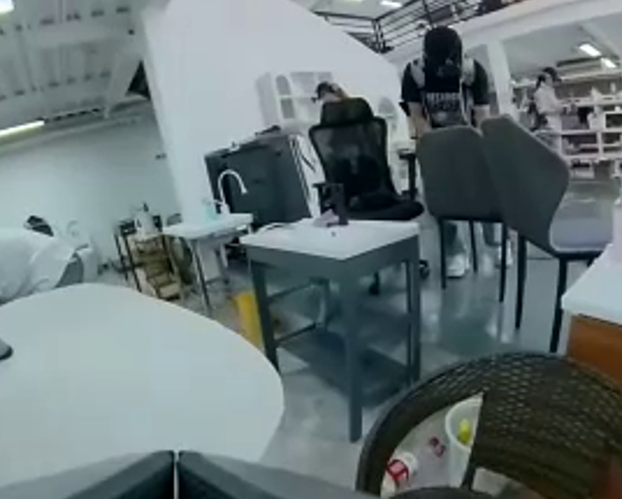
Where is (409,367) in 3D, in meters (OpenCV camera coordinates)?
(0.427, 0.479, 1.474)

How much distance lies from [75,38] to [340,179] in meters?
2.758

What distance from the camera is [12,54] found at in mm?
2438

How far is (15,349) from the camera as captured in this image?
265 millimetres

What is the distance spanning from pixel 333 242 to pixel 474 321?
2.693 ft

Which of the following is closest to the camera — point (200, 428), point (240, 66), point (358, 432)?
point (200, 428)

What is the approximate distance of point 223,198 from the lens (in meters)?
2.757

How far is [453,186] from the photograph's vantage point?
1.699 meters

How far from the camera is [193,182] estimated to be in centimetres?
307.2

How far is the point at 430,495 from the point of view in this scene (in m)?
0.684

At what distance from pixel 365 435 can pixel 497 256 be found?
4.994 ft

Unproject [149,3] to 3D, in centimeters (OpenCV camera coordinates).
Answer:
(-120.8, -217.2, 250.1)

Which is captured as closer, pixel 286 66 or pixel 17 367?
pixel 17 367

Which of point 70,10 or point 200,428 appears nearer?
point 200,428

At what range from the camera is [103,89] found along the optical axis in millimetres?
4125

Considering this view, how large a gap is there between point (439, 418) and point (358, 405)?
1.220ft

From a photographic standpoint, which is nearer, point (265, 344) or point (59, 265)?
point (59, 265)

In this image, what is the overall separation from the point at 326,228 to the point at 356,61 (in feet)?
14.414

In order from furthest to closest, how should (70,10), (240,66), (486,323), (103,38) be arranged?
(240,66)
(103,38)
(70,10)
(486,323)

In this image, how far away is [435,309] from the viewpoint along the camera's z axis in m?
1.842

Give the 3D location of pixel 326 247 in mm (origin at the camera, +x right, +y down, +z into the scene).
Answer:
(56, -9, 1339)

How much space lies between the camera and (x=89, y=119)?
452.2cm

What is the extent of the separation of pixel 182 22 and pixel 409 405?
12.807ft
